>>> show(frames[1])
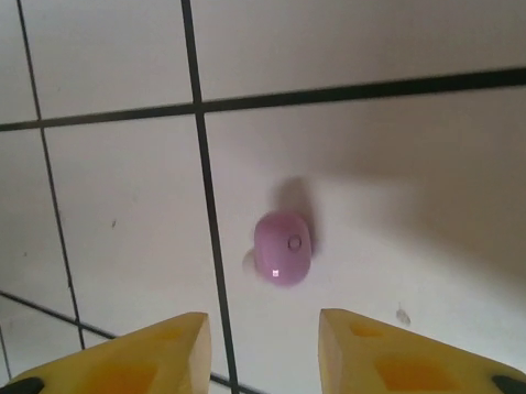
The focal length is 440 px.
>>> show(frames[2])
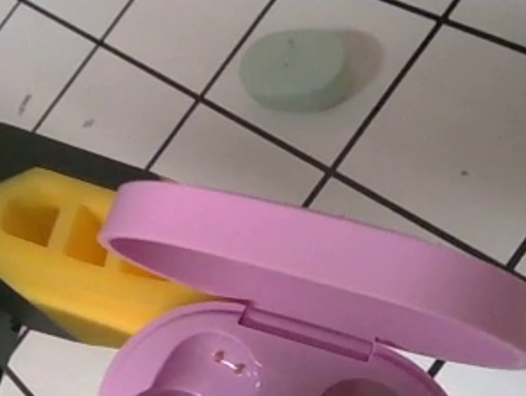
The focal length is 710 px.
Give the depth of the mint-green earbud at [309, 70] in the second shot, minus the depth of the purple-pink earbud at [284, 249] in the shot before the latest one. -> 10.0 inches
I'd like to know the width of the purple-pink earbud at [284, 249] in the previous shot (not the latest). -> around 0.6 inches
